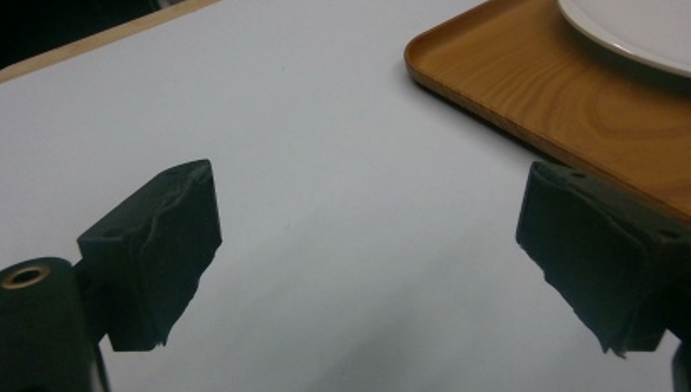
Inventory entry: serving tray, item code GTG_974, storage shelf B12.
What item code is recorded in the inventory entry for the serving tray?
The recorded item code is GTG_974.
Find the real distance, not the image one, between the tray located at <525, 86> and the spot at pixel <520, 153>. In centimeters, please. Just the number.
5.4
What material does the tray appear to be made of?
The tray appears to be made of wood.
Between the spot at pixel <520, 153> and the spot at pixel <443, 290>, what's closest to the camera?
spot at pixel <443, 290>
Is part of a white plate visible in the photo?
Yes, part of a white plate is visible.
From where this photo was taken, how far away is the spot at pixel <681, 268> in centimeters? Just the number.
6.4
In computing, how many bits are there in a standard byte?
Eight bits
which is deeper the spot at pixel <200, 44> or the tray located at <525, 86>
spot at pixel <200, 44>
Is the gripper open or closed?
The gripper is open.
